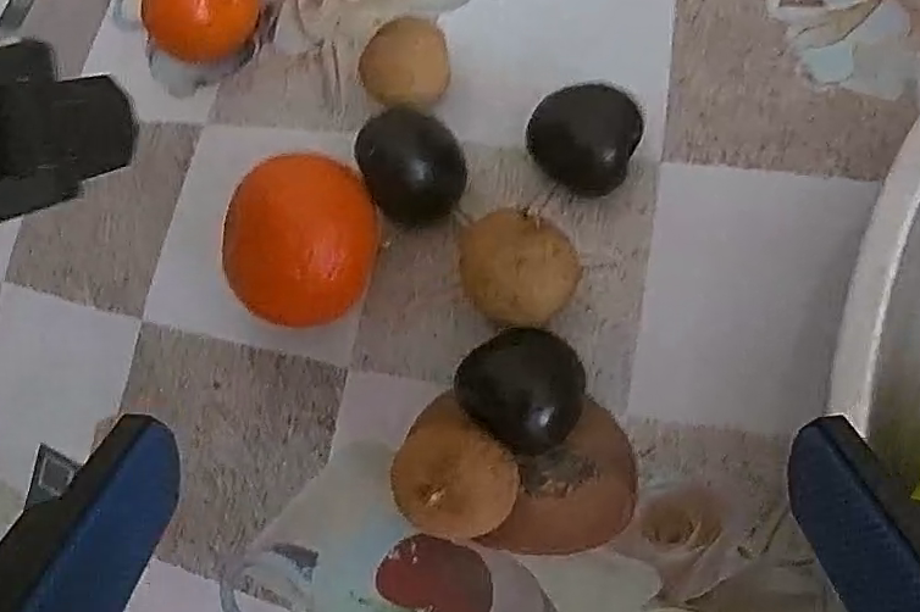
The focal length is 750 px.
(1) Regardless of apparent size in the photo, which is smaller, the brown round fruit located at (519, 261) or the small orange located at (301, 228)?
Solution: the brown round fruit
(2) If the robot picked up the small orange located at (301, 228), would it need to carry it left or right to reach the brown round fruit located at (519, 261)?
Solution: right
